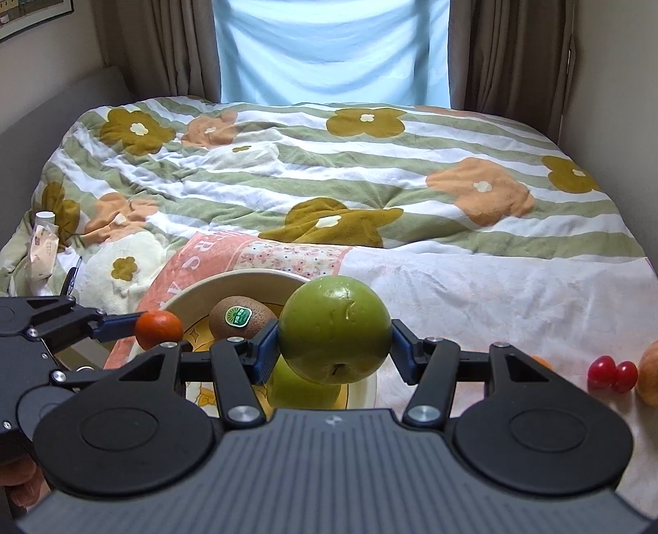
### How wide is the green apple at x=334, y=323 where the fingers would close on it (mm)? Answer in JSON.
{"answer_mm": 47}

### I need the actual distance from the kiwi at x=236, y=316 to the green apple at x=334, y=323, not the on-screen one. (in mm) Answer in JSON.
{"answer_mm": 132}

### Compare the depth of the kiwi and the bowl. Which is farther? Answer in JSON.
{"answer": "bowl"}

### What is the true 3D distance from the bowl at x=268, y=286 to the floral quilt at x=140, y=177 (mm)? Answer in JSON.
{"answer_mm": 848}

